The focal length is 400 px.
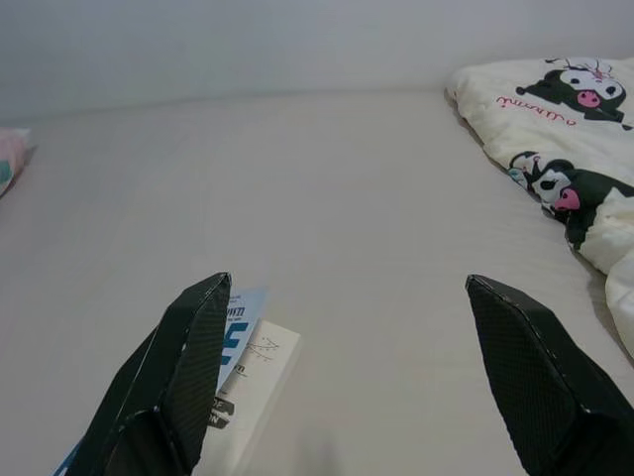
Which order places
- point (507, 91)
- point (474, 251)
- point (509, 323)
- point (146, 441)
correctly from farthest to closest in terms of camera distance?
1. point (507, 91)
2. point (474, 251)
3. point (509, 323)
4. point (146, 441)

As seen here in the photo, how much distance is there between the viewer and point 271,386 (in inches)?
15.06

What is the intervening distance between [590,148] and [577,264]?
243mm

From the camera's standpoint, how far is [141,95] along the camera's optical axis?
2.967 feet

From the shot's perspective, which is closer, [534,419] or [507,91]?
[534,419]

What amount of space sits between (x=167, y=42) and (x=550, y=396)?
947 mm

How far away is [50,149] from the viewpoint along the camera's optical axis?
0.791 m

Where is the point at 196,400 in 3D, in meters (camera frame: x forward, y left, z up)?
(0.080, 0.024, -0.033)

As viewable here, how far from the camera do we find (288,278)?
0.495 metres

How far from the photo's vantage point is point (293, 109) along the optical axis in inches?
33.88

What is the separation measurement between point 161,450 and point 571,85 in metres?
0.973

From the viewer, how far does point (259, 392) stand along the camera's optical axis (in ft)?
1.246

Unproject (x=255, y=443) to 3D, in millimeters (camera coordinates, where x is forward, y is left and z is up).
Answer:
(350, 55, -180)

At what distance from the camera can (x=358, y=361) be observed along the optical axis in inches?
16.21

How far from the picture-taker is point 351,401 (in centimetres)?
38.0

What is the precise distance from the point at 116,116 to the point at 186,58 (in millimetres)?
199

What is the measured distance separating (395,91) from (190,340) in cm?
93.5

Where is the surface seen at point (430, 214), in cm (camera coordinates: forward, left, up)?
(59.8, -16.4, 2.9)

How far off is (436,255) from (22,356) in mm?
487

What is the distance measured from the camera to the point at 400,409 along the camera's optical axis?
0.375 metres

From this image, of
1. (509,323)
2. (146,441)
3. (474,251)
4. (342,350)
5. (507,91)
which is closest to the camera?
(146,441)

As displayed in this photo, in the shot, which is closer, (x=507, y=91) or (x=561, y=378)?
(x=561, y=378)

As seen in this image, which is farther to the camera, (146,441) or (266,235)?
(266,235)
